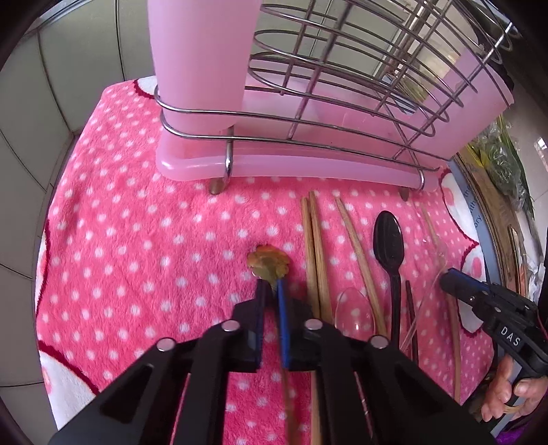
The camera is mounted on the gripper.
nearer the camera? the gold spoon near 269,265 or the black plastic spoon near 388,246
gold spoon
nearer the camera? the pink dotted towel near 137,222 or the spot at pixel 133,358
spot at pixel 133,358
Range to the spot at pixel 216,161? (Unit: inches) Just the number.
4.6
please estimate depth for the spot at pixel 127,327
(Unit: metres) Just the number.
0.094
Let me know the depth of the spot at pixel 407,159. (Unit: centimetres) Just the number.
15.3
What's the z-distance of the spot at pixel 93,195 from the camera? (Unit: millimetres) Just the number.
117
